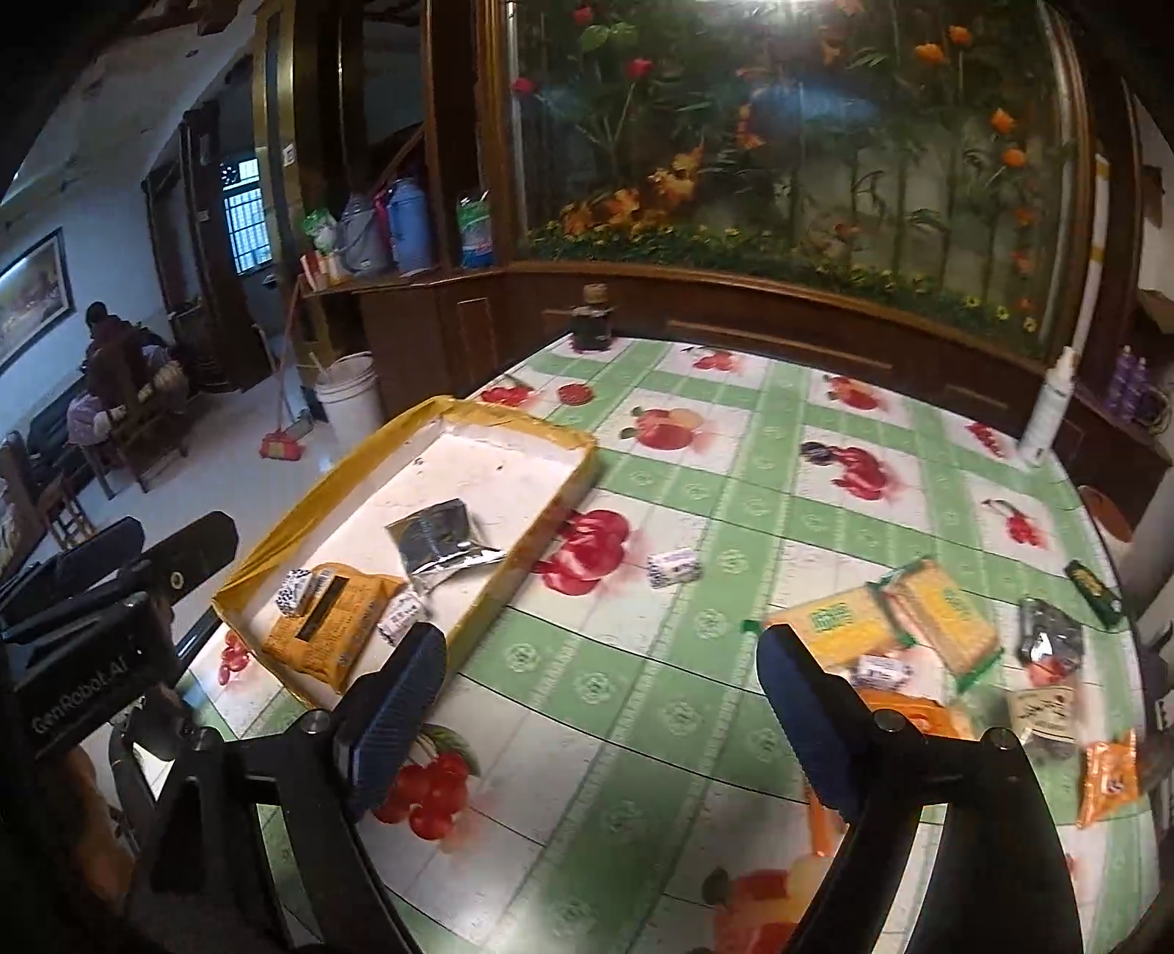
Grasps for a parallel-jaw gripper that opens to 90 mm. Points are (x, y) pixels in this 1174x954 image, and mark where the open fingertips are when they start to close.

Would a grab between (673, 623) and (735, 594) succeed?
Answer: No

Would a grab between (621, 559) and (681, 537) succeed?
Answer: No

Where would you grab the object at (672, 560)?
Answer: [[666, 547], [679, 603]]

